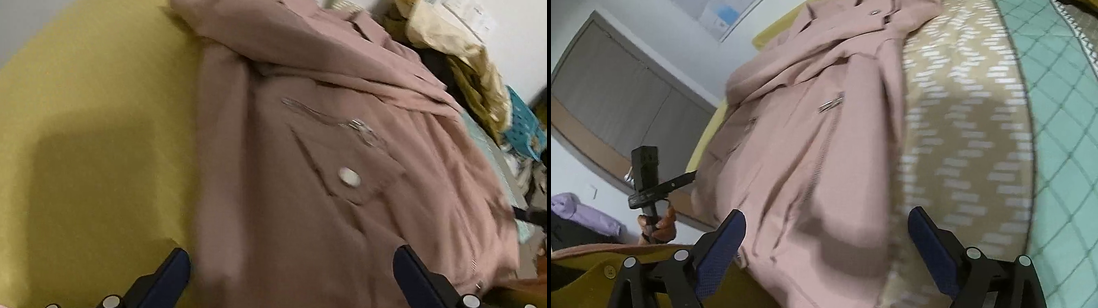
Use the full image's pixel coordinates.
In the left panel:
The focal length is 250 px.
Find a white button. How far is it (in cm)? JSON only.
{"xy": [348, 178], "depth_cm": 16.2}
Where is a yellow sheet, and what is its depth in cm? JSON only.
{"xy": [87, 102], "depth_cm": 12.8}
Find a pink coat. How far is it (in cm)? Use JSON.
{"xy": [330, 184], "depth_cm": 15.3}
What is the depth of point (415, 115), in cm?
26.0
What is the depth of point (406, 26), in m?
0.404
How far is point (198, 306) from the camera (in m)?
0.102
